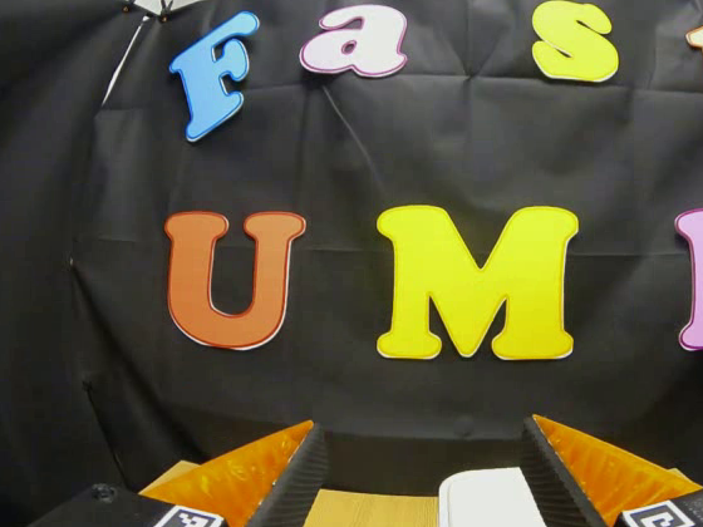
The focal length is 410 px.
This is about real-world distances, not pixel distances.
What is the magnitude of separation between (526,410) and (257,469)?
584 mm

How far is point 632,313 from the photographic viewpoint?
0.53 meters

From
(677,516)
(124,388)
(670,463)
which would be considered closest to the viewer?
(677,516)

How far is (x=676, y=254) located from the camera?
1.672 feet

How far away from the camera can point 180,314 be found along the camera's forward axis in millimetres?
698

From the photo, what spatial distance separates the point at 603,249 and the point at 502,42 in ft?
1.63

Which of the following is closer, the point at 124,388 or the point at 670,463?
the point at 670,463

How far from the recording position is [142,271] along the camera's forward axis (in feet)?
2.35

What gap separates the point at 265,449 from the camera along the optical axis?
0.12 m

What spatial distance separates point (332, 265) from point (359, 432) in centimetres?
32.5

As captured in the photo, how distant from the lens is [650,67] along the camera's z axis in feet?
1.84

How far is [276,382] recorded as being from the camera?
664 mm

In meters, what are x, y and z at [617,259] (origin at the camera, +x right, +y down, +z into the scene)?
(0.424, -0.007, 0.545)

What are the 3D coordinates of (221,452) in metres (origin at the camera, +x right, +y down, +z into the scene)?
(-0.275, 0.416, 0.689)

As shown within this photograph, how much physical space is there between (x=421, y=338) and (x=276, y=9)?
2.706 ft

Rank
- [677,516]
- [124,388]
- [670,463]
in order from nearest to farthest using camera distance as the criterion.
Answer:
[677,516] < [670,463] < [124,388]

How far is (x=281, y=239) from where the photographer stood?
68.3 cm

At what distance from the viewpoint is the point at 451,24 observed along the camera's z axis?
0.66m

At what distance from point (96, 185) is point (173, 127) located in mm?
227

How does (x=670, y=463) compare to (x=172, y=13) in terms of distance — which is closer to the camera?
(x=670, y=463)

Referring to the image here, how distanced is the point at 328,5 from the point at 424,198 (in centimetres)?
54.1

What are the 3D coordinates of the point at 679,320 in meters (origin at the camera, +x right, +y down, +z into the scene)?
(0.539, 0.115, 0.499)

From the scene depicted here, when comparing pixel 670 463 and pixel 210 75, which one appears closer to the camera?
pixel 670 463
